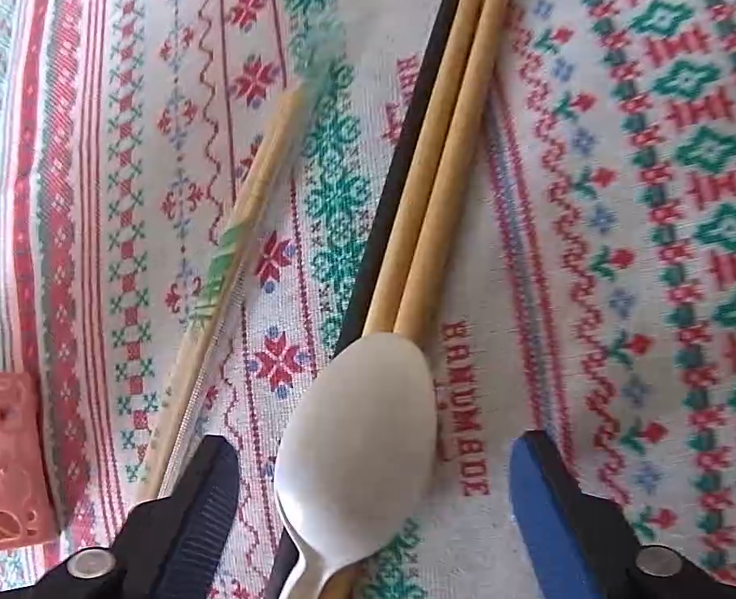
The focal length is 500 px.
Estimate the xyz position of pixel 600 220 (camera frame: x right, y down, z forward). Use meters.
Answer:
(0.051, -0.017, 0.121)

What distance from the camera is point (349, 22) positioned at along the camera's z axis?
15.6cm

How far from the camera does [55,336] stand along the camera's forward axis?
20.3cm

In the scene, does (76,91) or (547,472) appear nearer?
(547,472)

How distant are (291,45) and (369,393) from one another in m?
0.107

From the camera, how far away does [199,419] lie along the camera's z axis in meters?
0.166

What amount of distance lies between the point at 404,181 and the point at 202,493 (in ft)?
0.284

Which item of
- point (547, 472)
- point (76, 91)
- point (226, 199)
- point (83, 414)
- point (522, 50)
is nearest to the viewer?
point (547, 472)

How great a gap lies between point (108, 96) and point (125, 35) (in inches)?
1.05

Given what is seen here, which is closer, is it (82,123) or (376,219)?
(376,219)

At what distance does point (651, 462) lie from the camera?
0.111 meters

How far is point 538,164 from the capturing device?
129mm

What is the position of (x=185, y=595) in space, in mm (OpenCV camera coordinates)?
(-29, 47, 81)

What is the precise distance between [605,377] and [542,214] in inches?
1.53

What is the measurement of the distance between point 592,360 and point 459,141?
0.192 ft

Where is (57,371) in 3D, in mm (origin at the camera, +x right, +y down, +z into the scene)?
(-119, 28, 201)

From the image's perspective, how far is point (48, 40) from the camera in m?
0.229

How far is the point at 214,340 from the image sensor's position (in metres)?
0.166

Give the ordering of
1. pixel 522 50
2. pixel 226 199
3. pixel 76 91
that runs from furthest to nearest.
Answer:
pixel 76 91, pixel 226 199, pixel 522 50

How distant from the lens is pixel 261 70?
0.168 metres

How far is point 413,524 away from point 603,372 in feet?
0.189

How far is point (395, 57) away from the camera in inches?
5.83
